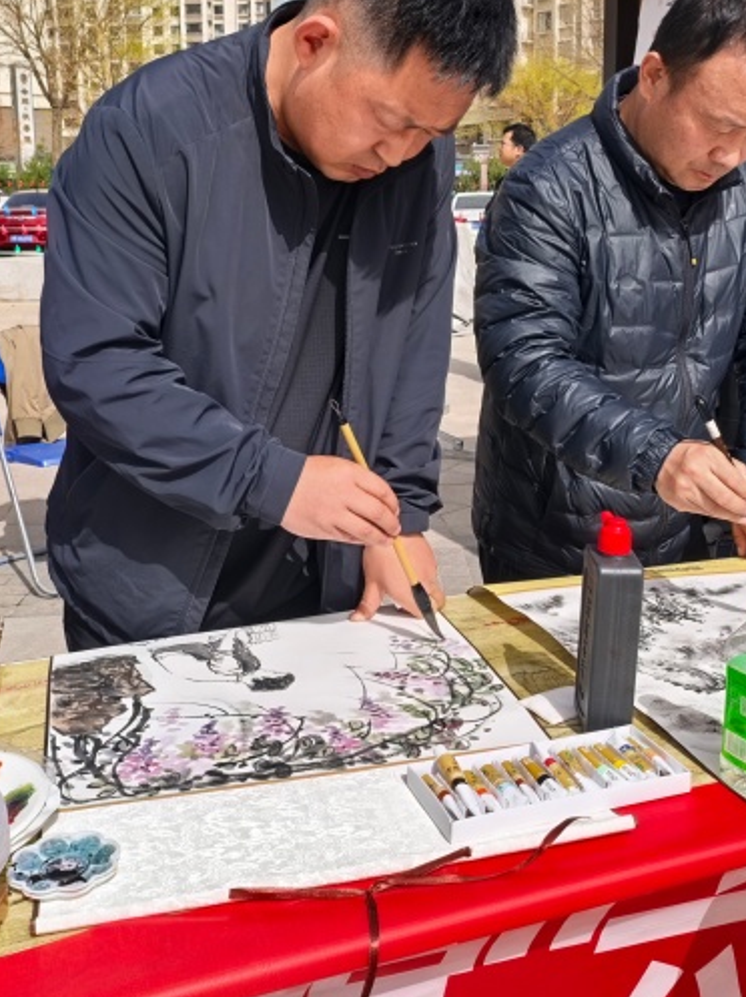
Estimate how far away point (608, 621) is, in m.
0.976
